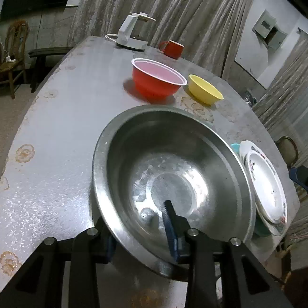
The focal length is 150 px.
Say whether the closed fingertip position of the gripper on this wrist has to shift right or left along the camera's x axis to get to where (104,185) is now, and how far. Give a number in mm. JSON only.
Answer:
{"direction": "left", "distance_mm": 19}

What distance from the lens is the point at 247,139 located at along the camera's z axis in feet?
1.225

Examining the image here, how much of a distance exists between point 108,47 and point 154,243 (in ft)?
1.955

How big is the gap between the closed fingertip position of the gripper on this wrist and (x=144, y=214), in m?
0.015

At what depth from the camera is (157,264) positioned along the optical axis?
6.4 cm

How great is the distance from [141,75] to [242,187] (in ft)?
0.744

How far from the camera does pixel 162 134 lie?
16.9 cm

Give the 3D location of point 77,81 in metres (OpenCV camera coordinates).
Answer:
(-0.139, -0.141, 0.224)

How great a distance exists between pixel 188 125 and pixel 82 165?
0.130 metres

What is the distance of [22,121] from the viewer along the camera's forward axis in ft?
0.439

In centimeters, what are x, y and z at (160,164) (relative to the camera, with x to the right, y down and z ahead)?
(0.8, 1.2, 17.1)

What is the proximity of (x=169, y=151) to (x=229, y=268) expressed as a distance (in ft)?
0.476

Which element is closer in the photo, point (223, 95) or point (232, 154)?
point (232, 154)

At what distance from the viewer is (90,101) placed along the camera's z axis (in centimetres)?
20.1

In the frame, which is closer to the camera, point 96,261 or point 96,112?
point 96,261

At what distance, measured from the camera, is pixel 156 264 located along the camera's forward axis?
64mm

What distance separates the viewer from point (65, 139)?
0.148m

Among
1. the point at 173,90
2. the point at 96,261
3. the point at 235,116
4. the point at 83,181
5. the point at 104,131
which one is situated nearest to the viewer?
the point at 96,261

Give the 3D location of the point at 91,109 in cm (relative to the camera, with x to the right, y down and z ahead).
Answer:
(-8.9, -6.6, 19.1)

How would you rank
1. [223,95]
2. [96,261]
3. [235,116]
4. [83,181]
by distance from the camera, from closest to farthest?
[96,261] → [83,181] → [235,116] → [223,95]

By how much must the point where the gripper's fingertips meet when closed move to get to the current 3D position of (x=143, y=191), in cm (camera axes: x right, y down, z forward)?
(0.1, -0.7, 1.8)

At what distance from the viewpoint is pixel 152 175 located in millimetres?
160

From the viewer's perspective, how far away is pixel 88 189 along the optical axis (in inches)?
5.03

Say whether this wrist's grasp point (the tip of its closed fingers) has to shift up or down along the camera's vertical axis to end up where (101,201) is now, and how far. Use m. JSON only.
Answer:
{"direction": "up", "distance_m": 0.018}

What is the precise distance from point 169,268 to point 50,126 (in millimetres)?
193

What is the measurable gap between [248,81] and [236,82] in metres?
0.324

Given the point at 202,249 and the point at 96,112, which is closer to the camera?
the point at 202,249
